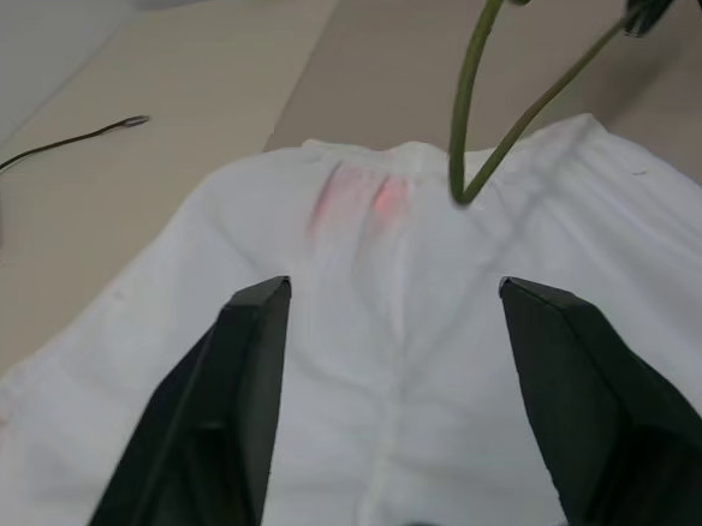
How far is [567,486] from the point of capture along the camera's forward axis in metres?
0.07

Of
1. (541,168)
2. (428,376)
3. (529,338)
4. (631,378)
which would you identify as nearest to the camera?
(631,378)

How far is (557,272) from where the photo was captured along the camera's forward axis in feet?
0.97

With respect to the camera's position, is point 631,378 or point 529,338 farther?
point 529,338

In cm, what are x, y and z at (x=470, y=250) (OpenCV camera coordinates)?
(8.1, -0.9, 32.3)

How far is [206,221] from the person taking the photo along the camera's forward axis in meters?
0.41

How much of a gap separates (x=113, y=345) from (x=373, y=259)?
0.20m

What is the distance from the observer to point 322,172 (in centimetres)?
41.2

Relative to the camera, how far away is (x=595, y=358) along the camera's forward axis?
0.226 ft

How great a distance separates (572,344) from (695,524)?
2.7 cm

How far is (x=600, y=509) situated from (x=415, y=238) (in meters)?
0.28

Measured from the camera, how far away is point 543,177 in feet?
1.15

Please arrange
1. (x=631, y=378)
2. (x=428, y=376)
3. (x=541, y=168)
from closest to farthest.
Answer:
(x=631, y=378) < (x=428, y=376) < (x=541, y=168)

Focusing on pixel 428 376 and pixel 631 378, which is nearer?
pixel 631 378

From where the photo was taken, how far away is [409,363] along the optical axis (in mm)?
281

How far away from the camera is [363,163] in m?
0.40

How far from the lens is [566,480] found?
7.6 centimetres

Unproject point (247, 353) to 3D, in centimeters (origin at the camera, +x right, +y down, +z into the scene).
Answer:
(-1.5, 1.3, 6.9)

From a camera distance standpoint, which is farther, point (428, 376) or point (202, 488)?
point (428, 376)

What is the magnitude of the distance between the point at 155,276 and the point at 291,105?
24.9cm

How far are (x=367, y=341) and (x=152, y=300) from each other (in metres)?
0.18

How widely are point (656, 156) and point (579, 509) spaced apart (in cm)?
34.9

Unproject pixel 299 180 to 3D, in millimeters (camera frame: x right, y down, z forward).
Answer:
(-44, -72, 414)
